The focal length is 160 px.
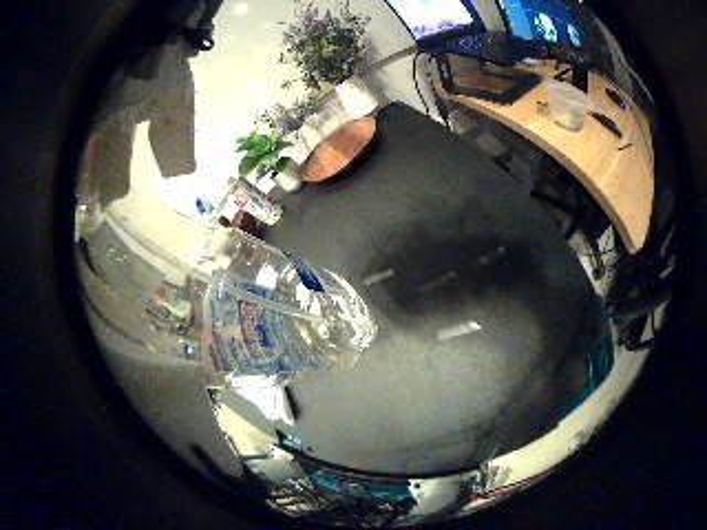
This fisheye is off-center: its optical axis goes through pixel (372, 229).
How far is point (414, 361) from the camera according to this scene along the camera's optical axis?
160 mm

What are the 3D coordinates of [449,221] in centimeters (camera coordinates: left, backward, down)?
(-10.6, -22.7, -0.3)

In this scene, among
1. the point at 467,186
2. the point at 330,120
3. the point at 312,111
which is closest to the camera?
the point at 467,186

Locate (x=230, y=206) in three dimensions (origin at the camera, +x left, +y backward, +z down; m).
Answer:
(0.774, -0.702, -0.093)

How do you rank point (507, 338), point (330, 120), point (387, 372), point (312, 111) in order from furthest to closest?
point (330, 120) > point (312, 111) > point (387, 372) > point (507, 338)

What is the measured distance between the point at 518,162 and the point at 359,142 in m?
0.50

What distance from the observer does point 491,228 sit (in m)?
0.19

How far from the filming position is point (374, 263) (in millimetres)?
253

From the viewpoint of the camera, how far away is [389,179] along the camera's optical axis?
0.33 meters

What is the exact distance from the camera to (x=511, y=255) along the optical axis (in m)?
0.16

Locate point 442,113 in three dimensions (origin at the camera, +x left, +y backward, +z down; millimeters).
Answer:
(-180, -375, -296)

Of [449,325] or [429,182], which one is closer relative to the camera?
[449,325]

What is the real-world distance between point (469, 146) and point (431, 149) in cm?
7.6

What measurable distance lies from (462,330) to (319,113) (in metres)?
0.73

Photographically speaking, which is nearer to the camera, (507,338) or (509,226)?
(507,338)

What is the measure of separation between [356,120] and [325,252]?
0.41 m

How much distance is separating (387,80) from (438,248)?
0.64m

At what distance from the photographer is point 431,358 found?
153 mm

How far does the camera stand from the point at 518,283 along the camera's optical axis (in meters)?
0.15

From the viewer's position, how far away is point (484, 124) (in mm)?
687

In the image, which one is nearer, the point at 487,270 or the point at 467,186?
the point at 487,270

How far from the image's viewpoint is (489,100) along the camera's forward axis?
1.029 feet

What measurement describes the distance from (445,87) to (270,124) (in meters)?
0.58
